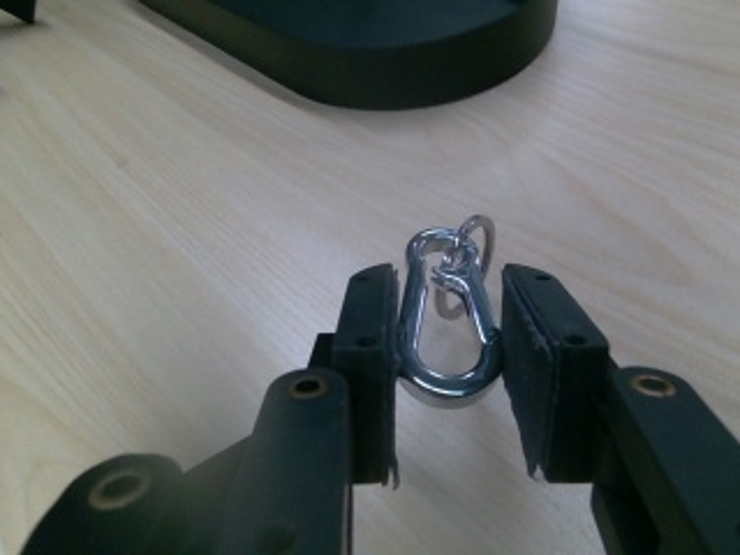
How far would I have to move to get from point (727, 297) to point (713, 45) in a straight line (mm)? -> 136 millimetres
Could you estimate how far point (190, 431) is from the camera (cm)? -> 15 centimetres
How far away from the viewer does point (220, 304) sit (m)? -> 0.17 metres
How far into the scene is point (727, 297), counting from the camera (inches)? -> 6 inches
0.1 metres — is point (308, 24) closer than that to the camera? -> no
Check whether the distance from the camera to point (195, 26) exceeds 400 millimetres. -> no
